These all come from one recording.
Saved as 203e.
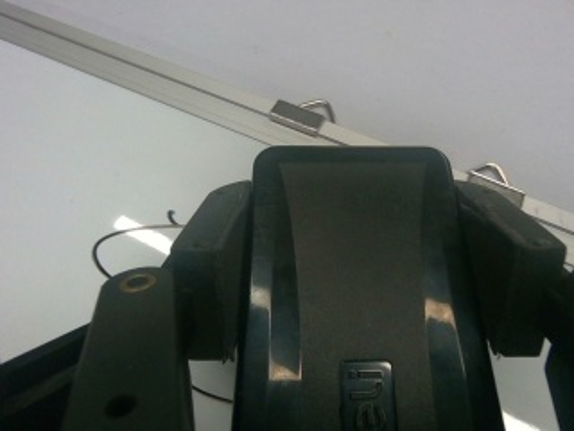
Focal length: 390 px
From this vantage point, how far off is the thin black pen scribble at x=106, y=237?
12.4 cm

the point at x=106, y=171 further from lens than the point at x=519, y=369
yes

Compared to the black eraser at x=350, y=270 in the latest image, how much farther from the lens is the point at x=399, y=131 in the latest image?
6.9 cm

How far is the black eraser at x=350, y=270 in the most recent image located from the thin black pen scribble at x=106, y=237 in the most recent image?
8.1 cm

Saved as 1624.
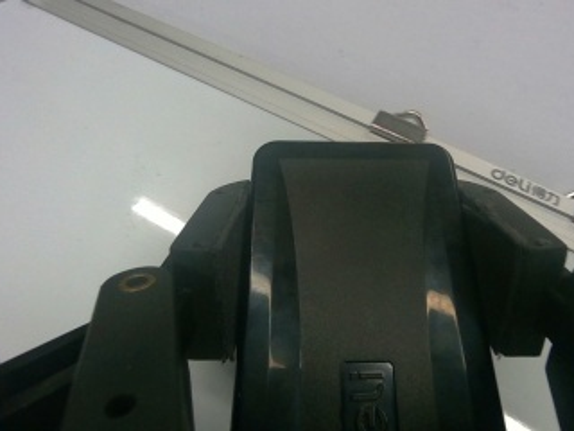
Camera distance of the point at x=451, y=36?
16.8 cm

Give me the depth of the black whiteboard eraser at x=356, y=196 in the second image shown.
8.8 cm

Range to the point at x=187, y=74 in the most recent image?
14.8 cm

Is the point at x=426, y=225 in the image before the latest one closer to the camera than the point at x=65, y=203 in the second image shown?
yes

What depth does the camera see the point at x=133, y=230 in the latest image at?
12.2 cm

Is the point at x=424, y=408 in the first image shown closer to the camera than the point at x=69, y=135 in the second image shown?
yes

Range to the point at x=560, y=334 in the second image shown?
6.3 cm

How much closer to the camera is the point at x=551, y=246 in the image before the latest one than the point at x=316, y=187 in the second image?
2.6 cm

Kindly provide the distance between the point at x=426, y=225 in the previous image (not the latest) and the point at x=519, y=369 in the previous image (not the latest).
4.3 cm

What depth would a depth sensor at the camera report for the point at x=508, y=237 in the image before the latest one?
6.9 cm

